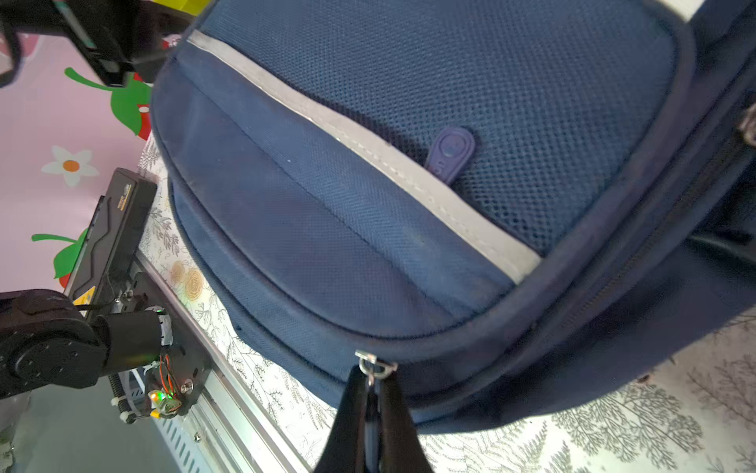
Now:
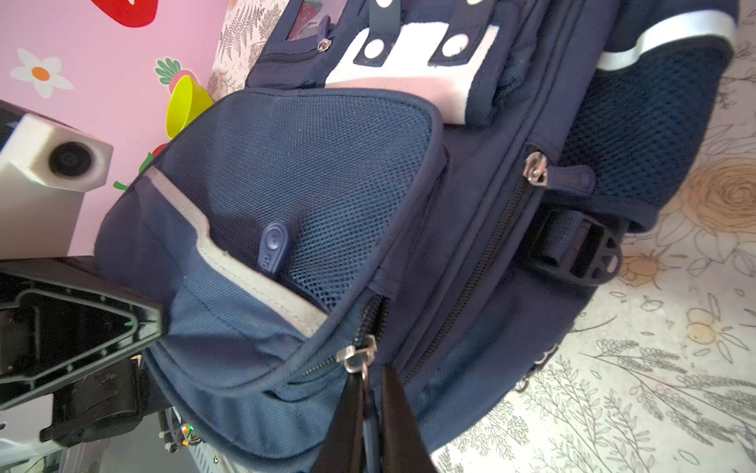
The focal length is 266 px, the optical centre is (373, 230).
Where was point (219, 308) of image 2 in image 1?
moved
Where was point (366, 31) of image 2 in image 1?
out of view
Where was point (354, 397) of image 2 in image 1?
on the gripper
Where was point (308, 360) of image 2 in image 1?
moved
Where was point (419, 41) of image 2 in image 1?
out of view
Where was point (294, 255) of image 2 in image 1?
moved
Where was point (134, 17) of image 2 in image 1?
out of view
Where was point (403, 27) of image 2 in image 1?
out of view
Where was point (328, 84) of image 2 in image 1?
out of view
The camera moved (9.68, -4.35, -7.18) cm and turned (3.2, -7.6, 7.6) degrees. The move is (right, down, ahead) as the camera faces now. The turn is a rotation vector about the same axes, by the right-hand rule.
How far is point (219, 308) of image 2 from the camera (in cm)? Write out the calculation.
Match in image 1: it moved, so can't triangulate
Estimated depth: about 11.5 cm
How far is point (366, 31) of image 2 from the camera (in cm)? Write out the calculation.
Match in image 1: out of view, so can't triangulate
Estimated depth: about 16.2 cm
